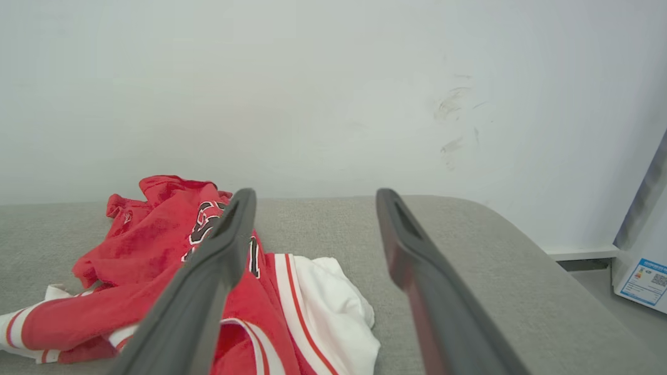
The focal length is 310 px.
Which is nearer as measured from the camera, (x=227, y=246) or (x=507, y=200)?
(x=227, y=246)

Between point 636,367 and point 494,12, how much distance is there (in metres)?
0.572

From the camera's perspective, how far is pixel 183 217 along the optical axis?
38.3 centimetres

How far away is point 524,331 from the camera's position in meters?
0.278

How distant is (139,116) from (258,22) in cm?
29.8

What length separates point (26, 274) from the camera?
0.937 feet

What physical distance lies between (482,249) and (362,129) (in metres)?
0.344

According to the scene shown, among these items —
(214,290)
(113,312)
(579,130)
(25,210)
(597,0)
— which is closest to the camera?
(214,290)

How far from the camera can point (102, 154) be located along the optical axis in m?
0.591

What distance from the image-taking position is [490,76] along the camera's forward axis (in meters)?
0.621

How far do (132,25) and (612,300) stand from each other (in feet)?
4.066

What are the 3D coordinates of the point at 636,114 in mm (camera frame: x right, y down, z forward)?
(681, -165, 697)

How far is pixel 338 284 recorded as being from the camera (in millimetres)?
275

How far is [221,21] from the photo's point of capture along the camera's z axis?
51.9 centimetres

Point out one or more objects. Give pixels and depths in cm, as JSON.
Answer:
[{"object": "garment", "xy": [163, 239], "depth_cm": 33.7}]

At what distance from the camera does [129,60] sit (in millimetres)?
525

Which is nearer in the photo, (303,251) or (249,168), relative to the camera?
(303,251)

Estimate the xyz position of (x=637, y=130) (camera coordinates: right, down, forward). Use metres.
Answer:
(0.701, -0.132, 0.716)
